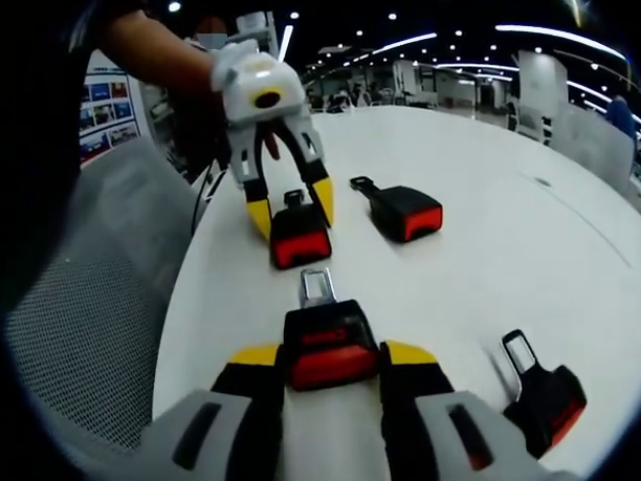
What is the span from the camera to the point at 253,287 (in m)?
0.18

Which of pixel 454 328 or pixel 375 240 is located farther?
pixel 375 240

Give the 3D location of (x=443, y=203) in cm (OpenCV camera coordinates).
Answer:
(14.5, -4.4, 23.1)

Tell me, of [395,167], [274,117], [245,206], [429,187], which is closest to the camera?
[274,117]

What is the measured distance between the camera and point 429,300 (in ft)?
0.45

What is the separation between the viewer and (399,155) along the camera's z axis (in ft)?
1.26

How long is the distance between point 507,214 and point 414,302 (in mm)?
186

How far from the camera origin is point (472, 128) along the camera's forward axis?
1.962 feet

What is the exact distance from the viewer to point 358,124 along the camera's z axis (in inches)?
29.58

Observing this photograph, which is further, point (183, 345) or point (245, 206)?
point (245, 206)

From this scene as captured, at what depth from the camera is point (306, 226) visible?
183 mm

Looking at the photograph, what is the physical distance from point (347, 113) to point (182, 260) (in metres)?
1.16

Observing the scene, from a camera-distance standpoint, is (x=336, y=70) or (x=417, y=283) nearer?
(x=417, y=283)

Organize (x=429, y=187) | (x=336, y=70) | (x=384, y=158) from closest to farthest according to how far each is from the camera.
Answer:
1. (x=429, y=187)
2. (x=384, y=158)
3. (x=336, y=70)

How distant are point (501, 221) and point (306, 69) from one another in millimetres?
6463

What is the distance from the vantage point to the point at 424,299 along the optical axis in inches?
5.43

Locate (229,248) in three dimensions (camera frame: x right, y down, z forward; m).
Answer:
(-0.099, 0.009, 0.229)

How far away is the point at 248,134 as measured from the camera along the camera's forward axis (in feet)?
0.64

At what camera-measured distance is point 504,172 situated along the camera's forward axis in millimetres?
288

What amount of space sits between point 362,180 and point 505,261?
0.21m

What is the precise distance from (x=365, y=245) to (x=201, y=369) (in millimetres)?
167

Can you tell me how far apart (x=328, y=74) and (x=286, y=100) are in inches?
245.07

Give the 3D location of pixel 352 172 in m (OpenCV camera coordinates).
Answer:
(0.051, -0.110, 0.343)
